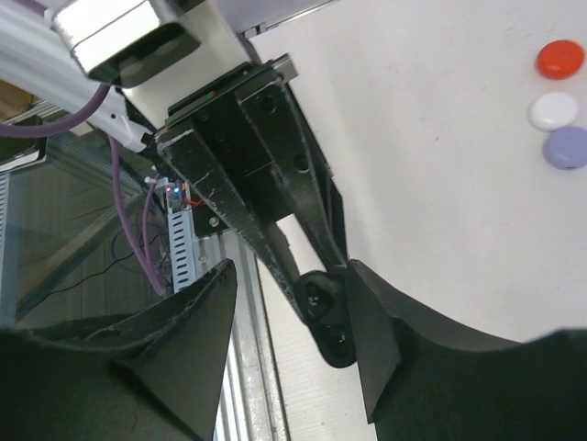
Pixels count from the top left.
> How far from the camera would you say the spot at pixel (x=3, y=249) is? Report lengths in mm.
626
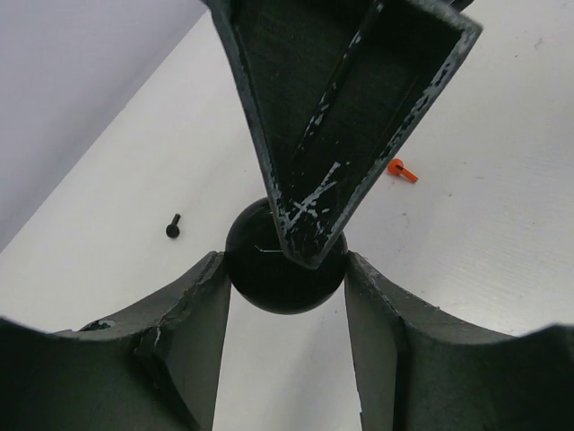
> How far from the camera would you say the spot at pixel (x=213, y=154) is? Report lengths in mm.
441
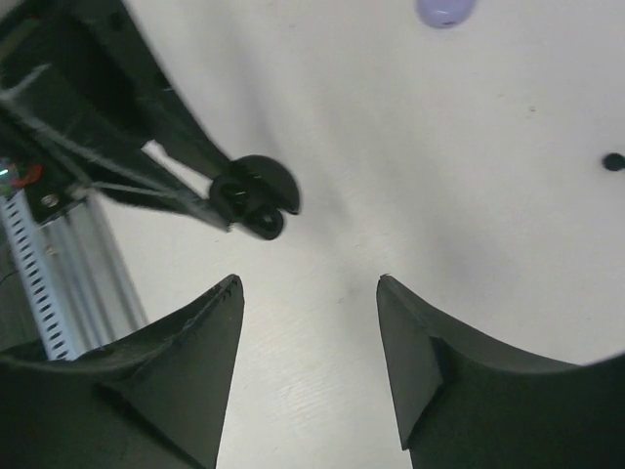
> How far from the camera would you say the spot at pixel (x=364, y=86) is? Report lengths in mm.
352
